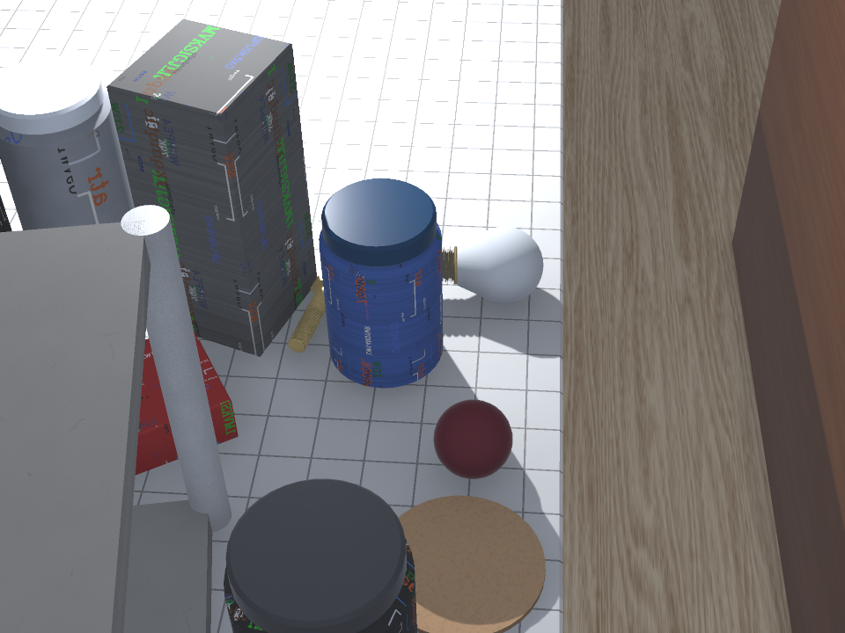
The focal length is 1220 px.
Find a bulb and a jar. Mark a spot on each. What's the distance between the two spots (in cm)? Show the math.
Bulb: at (495, 265), depth ≈ 77.2 cm
Jar: at (382, 282), depth ≈ 68.6 cm
Difference across the image ≈ 7.0 cm
Depth difference = 77.2 - 68.6 = 8.6 cm
Straight-line distance = √(difference across the image² + depth difference²) = √(7.0² + 8.6²) = 11.1 cm
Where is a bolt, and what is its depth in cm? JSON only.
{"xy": [309, 318], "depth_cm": 77.9}
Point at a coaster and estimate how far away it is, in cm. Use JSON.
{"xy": [472, 565], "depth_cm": 65.3}
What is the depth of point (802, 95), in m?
1.450
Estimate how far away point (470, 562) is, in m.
0.655
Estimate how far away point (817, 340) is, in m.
1.329
